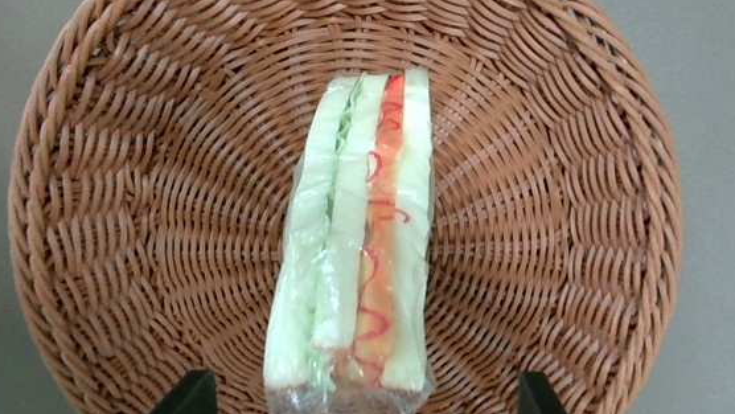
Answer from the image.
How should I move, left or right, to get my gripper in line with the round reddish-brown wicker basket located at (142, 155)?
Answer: Confirmed: left.
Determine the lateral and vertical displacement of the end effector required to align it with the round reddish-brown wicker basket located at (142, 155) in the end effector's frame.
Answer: Move 122 millimeters to the left and 66 millimeters up.
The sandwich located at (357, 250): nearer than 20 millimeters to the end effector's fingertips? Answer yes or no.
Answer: no
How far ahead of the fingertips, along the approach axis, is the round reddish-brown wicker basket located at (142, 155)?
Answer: 106 millimeters in the pointing direction.
